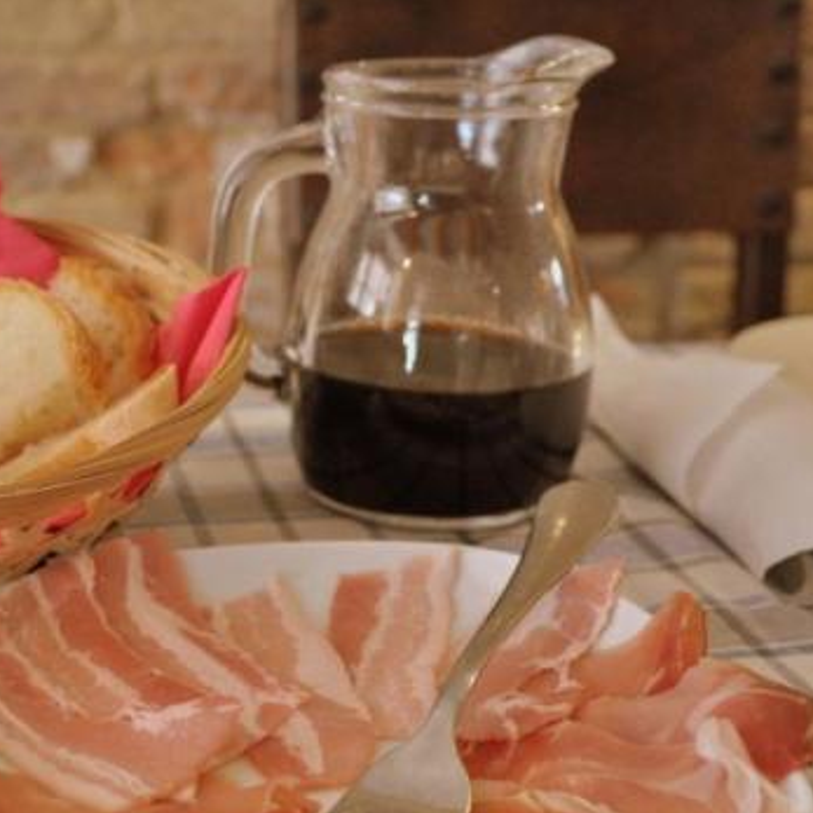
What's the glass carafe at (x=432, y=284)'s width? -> 13.5 cm.
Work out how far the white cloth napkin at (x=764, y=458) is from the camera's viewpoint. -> 82.5 cm.
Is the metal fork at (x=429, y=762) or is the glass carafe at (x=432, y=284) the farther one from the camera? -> The glass carafe.
